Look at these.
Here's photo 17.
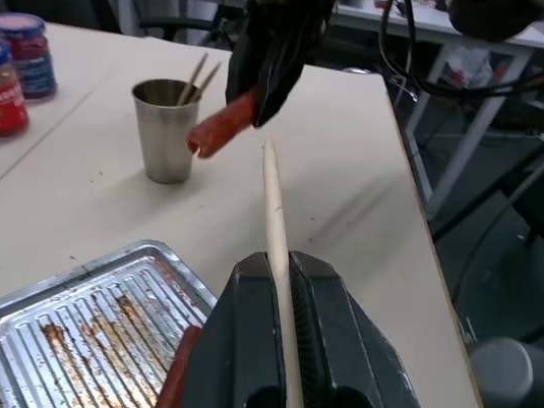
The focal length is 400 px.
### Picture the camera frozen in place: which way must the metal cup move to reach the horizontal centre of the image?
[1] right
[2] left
[1] right

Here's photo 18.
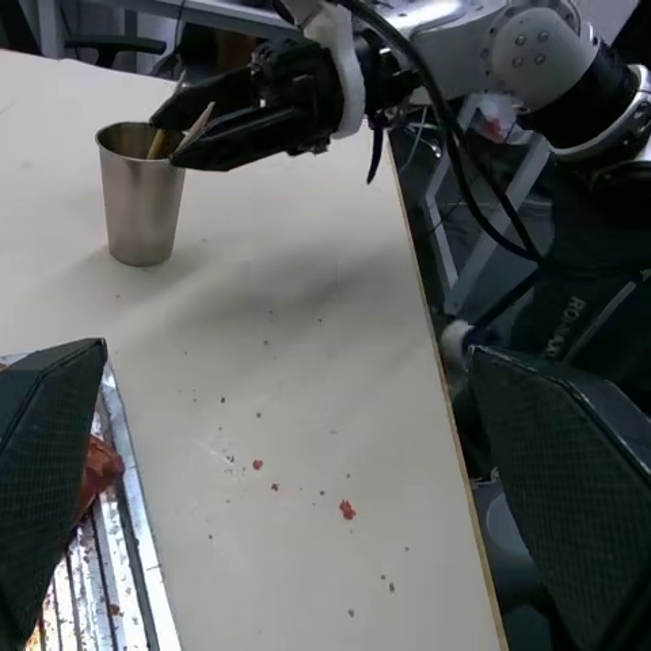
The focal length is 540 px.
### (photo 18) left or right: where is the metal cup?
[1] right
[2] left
[2] left

